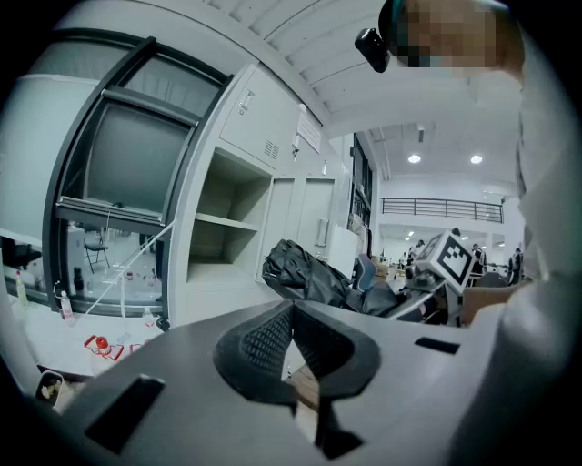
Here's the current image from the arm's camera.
Operator: In terms of distance from the camera, does point column 317, row 225 exceed point column 271, row 206? Answer in JSON.
Robot: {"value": false}
Operator: What distance is point column 220, row 116 from the camera at? Report lengths in centimeters. Answer in JSON.
Robot: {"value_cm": 34.0}
Operator: I'd like the distance from the camera to point column 330, row 237. Report lengths in centimeters. Answer in JSON.
Robot: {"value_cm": 43.3}
Operator: Quick one: depth of point column 369, row 271? Report lengths in centimeters. Answer in JSON.
Robot: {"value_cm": 150.1}
